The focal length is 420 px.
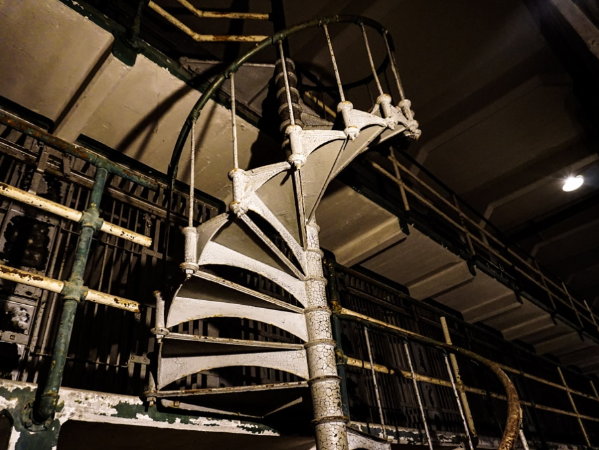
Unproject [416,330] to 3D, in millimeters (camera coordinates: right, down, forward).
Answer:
(1781, 1603, 6375)

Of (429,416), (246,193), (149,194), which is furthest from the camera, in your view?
(429,416)

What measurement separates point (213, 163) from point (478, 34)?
4929 mm

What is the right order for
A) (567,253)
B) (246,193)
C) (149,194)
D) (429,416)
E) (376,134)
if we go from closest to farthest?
1. (246,193)
2. (376,134)
3. (149,194)
4. (429,416)
5. (567,253)

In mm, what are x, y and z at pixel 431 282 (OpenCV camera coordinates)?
(2109, 907, 6643)

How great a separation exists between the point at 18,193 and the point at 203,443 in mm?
1943

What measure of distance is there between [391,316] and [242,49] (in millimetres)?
4324

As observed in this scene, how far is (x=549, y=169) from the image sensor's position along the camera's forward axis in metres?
8.78

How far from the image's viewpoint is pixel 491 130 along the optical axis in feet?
26.4

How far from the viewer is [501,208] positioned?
973 centimetres

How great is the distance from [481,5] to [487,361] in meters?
5.39

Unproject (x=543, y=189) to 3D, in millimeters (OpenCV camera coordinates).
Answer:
(5413, -794, 9173)

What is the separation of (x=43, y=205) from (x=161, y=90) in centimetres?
184

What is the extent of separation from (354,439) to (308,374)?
0.53 m

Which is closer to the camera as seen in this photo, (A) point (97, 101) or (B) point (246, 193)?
(B) point (246, 193)

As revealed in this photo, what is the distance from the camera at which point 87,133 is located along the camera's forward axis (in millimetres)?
3937

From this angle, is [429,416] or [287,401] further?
[429,416]

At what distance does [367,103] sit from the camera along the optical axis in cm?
731

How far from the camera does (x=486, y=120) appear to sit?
7.86 meters

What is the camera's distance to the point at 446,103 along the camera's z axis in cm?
757

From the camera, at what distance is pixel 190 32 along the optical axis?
369 cm

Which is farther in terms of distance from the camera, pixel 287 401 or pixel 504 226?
pixel 504 226

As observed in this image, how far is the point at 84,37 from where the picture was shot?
3149 millimetres
